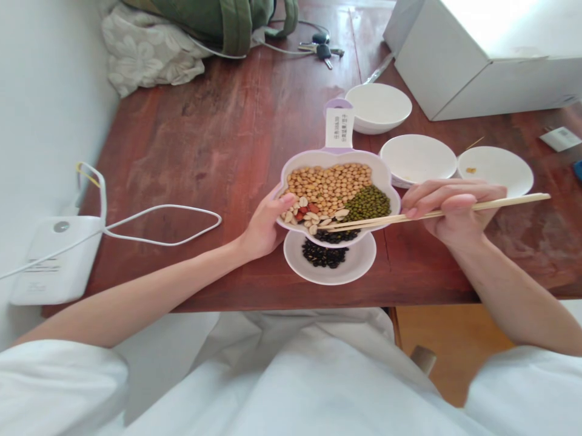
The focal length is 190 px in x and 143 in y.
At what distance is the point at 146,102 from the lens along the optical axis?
1.260 ft

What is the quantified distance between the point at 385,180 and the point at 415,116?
12.23 inches

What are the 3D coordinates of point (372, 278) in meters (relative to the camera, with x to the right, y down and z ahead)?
(0.125, 0.123, 0.285)

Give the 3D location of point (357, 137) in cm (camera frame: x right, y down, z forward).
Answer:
(13.2, -20.8, 36.2)

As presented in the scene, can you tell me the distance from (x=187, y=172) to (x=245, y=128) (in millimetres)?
153

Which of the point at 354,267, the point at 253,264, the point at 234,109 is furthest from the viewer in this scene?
the point at 234,109

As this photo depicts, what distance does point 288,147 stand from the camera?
1.157 ft

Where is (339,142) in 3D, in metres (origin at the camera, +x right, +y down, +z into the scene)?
(0.051, -0.104, 0.194)

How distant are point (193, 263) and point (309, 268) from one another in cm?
14.5

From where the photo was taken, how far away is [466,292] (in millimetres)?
275

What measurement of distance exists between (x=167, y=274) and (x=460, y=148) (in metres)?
0.558

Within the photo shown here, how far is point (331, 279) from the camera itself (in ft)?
0.812

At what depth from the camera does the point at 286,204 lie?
0.194 m

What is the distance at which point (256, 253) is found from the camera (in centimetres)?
23.9

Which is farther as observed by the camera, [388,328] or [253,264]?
[388,328]

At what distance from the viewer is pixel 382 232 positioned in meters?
0.304

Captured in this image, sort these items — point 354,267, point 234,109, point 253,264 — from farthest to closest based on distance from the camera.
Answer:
point 234,109, point 253,264, point 354,267

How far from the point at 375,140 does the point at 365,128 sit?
0.057 m

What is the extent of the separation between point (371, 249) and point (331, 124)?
19.9 centimetres

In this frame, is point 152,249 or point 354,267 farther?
point 152,249

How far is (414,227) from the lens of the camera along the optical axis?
0.998 ft

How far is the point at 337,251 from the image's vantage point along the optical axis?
28.7 cm
